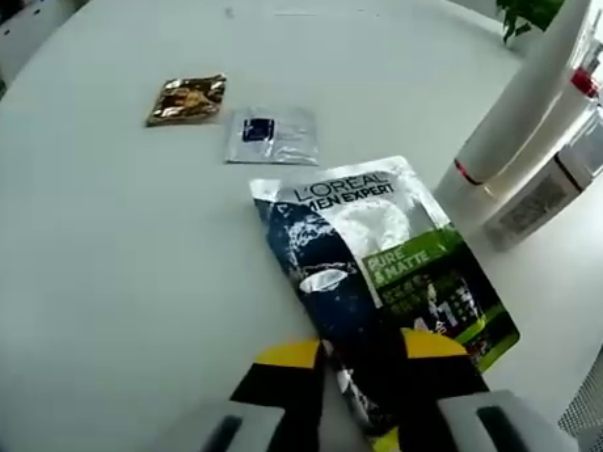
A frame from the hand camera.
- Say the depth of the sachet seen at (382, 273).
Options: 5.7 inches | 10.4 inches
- 5.7 inches
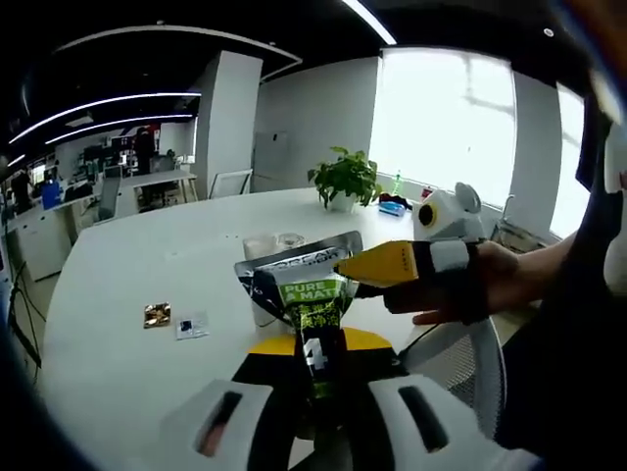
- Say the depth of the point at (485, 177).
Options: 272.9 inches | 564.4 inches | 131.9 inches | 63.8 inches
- 63.8 inches
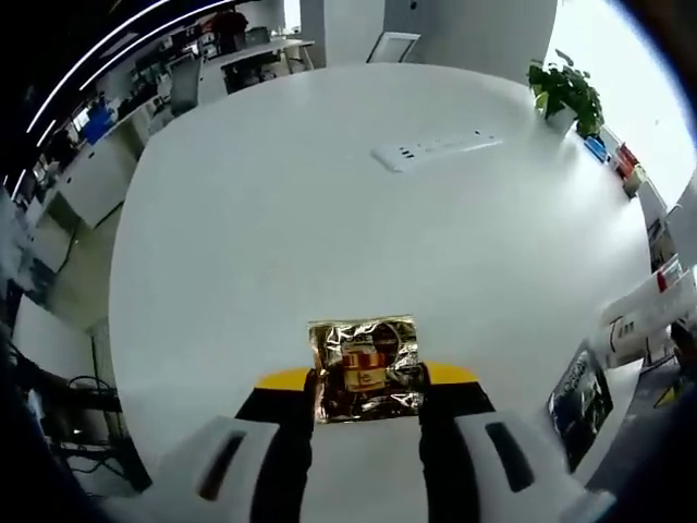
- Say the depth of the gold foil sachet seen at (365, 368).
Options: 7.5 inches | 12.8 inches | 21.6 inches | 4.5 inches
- 4.5 inches
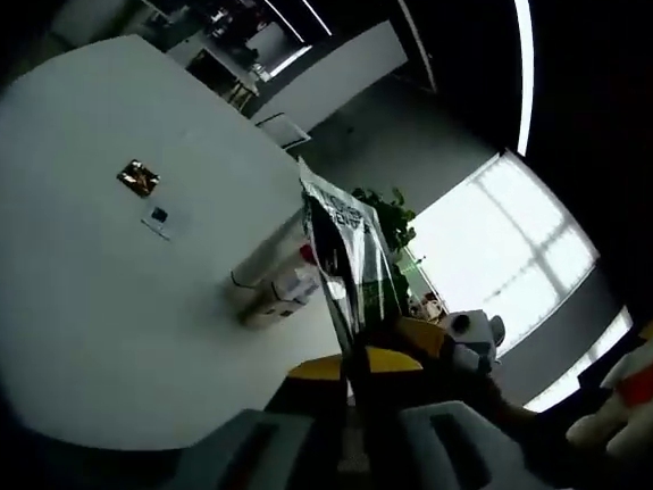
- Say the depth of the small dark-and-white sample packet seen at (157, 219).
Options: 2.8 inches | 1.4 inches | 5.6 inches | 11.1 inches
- 11.1 inches
